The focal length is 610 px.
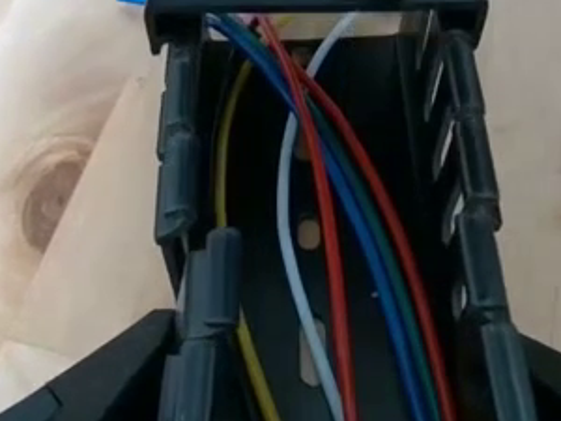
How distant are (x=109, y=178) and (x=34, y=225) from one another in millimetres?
19

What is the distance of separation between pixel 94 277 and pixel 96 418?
0.205ft

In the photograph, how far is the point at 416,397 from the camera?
0.316 feet

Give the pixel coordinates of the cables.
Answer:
(335, 272)

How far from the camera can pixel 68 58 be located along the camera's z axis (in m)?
0.16

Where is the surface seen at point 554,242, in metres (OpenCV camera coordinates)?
(0.055, 0.007, 0.122)

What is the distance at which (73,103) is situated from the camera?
0.491 feet

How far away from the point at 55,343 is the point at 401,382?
6.7 centimetres

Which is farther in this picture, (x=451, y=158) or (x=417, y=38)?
(x=417, y=38)

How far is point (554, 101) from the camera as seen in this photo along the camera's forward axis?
14.1cm

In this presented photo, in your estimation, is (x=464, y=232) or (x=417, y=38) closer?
(x=464, y=232)

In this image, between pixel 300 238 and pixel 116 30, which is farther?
pixel 116 30

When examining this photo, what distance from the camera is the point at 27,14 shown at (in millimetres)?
168

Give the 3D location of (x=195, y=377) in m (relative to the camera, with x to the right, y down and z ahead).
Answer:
(-0.011, 0.021, 0.074)

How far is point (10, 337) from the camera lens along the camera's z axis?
118mm

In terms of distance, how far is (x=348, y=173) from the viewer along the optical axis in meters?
0.12

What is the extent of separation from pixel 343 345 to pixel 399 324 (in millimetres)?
10

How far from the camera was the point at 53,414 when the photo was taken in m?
0.07
